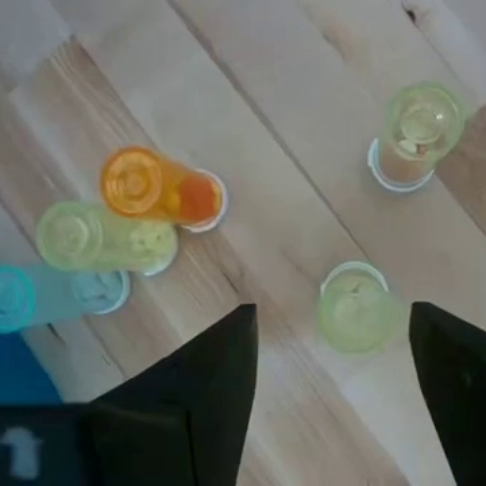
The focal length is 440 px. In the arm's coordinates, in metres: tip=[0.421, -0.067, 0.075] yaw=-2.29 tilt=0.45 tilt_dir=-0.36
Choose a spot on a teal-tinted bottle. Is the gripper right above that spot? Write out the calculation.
Teal-tinted bottle: pixel (34, 293)
Spot straight below the gripper: (344, 316)
Offset right in the picture ~ -0.102 m
Offset up in the picture ~ 0.007 m
Picture right, in the arm's axes = (cos(yaw), sin(yaw)) = (cos(-2.29), sin(-2.29)) = (-0.659, -0.752)
Picture up, in the arm's axes = (-sin(yaw), cos(yaw)) = (0.752, -0.659)
Move = offset right * picture right + offset up * picture up = -0.102 * (-0.659, -0.752) + 0.007 * (0.752, -0.659) = (0.072, 0.072) m
New position = tip + move = (0.421, -0.067) + (0.072, 0.072) = (0.493, 0.005) m
Length of the move = sqrt(0.072**2 + 0.072**2) = 0.102 m
Lined up (within 0.02 m)? 0.102 >= 0.02, so no
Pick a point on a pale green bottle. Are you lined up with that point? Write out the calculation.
Pale green bottle: pixel (353, 309)
Spot straight below the gripper: (344, 316)
Offset right in the picture ~ 0.002 m
Offset up in the picture ~ 0.002 m
Picture right, in the arm's axes = (cos(yaw), sin(yaw)) = (cos(-2.29), sin(-2.29)) = (-0.659, -0.752)
Picture up, in the arm's axes = (-sin(yaw), cos(yaw)) = (0.752, -0.659)
Move = offset right * picture right + offset up * picture up = 0.002 * (-0.659, -0.752) + 0.002 * (0.752, -0.659) = (0.000, -0.003) m
New position = tip + move = (0.421, -0.067) + (0.000, -0.003) = (0.421, -0.070) m
Length of the move = sqrt(0.000**2 + (-0.003)**2) = 0.003 m
Lined up (within 0.02 m)? 0.003 < 0.02, so yes
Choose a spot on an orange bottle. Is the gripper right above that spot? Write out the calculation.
Orange bottle: pixel (155, 188)
Spot straight below the gripper: (344, 316)
Offset right in the picture ~ -0.057 m
Offset up in the picture ~ 0.039 m
Picture right, in the arm's axes = (cos(yaw), sin(yaw)) = (cos(-2.29), sin(-2.29)) = (-0.659, -0.752)
Picture up, in the arm's axes = (-sin(yaw), cos(yaw)) = (0.752, -0.659)
Move = offset right * picture right + offset up * picture up = -0.057 * (-0.659, -0.752) + 0.039 * (0.752, -0.659) = (0.067, 0.017) m
New position = tip + move = (0.421, -0.067) + (0.067, 0.017) = (0.488, -0.050) m
Length of the move = sqrt(0.067**2 + 0.017**2) = 0.069 m
Lined up (within 0.02 m)? 0.069 >= 0.02, so no
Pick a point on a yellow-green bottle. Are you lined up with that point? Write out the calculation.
Yellow-green bottle: pixel (101, 236)
Spot straight below the gripper: (344, 316)
Offset right in the picture ~ -0.076 m
Offset up in the picture ~ 0.025 m
Picture right, in the arm's axes = (cos(yaw), sin(yaw)) = (cos(-2.29), sin(-2.29)) = (-0.659, -0.752)
Picture up, in the arm's axes = (-sin(yaw), cos(yaw)) = (0.752, -0.659)
Move = offset right * picture right + offset up * picture up = -0.076 * (-0.659, -0.752) + 0.025 * (0.752, -0.659) = (0.069, 0.041) m
New position = tip + move = (0.421, -0.067) + (0.069, 0.041) = (0.490, -0.026) m
Length of the move = sqrt(0.069**2 + 0.041**2) = 0.080 m
Lined up (within 0.02 m)? 0.080 >= 0.02, so no
